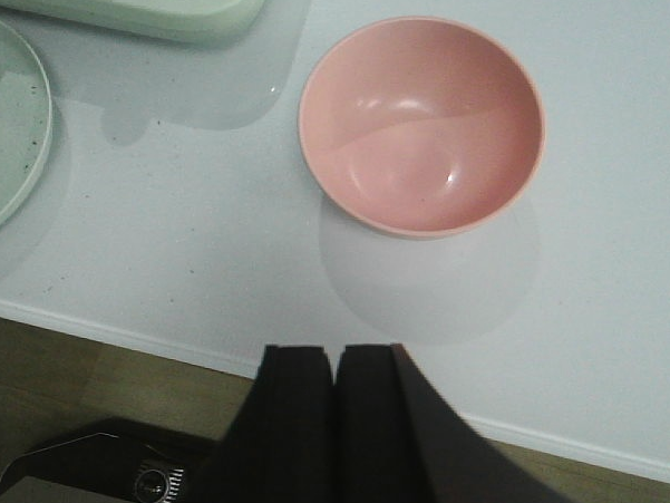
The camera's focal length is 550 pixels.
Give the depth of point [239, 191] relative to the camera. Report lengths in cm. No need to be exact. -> 35 centimeters.
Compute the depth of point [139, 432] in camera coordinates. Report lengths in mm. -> 1003 millimeters.
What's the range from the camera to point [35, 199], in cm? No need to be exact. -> 35 centimeters.
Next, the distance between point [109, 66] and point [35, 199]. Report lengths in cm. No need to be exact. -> 10 centimeters.
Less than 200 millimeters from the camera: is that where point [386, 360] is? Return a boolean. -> True
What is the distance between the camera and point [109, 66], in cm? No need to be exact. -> 37 centimeters.
